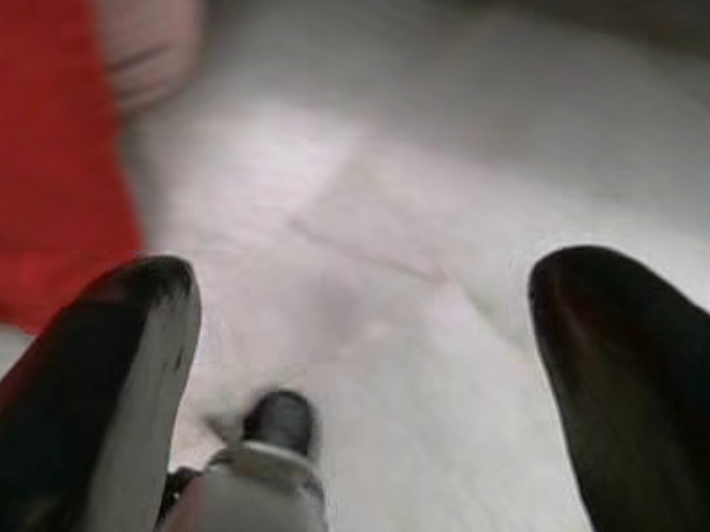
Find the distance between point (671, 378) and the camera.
Somewhere near 2.8 inches.

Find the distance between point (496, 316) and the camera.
Somewhere near 24.4 inches.

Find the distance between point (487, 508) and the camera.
Somewhere near 23.9 inches.

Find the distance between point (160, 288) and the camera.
Somewhere near 3.3 inches.

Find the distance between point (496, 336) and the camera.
Somewhere near 24.3 inches.

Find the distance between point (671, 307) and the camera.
Somewhere near 3.2 inches.

